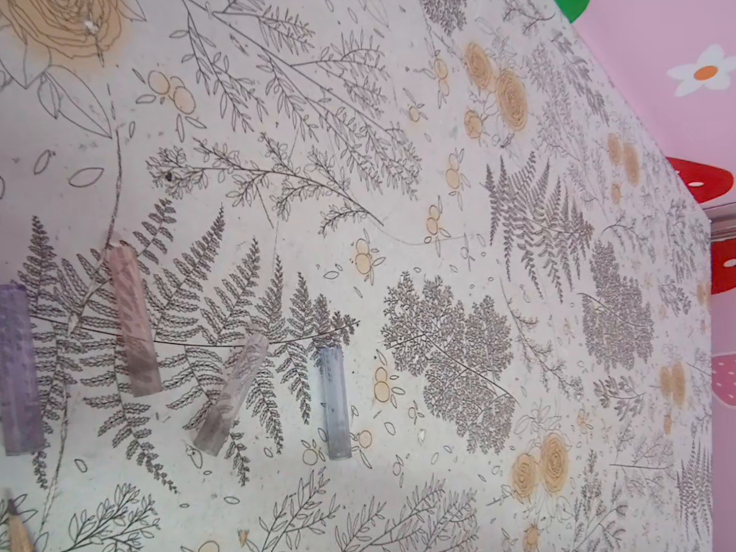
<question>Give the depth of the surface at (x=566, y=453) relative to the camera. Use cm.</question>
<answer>Approximately 36.1 centimetres</answer>
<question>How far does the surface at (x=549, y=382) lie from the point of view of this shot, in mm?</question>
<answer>Approximately 358 millimetres</answer>
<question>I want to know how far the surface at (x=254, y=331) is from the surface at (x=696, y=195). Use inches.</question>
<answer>Approximately 27.2 inches</answer>
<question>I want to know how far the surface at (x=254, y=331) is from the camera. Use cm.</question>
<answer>Approximately 19.8 centimetres</answer>
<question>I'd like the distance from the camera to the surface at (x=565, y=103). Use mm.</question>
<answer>Approximately 424 millimetres</answer>
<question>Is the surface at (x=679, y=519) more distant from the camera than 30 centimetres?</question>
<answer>Yes</answer>
